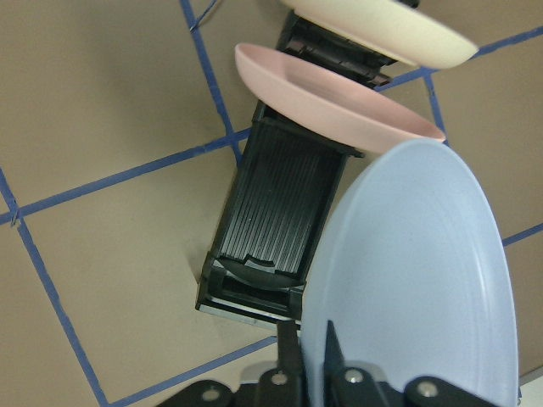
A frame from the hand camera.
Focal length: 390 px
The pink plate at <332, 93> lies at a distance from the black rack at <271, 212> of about 135 mm.
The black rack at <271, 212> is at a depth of 418 mm.
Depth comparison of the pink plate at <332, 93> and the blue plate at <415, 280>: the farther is the pink plate.
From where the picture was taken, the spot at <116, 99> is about 412 mm away.
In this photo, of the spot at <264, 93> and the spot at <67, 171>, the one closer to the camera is the spot at <264, 93>.
